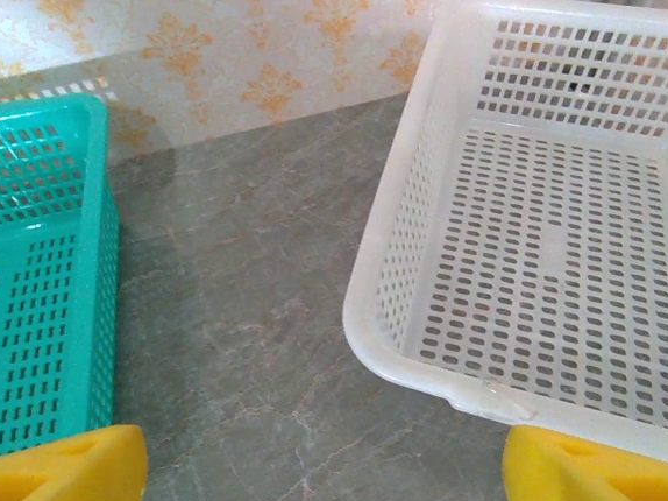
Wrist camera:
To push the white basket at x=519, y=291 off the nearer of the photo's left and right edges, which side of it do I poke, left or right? left
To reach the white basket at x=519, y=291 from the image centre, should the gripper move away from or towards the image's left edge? away from
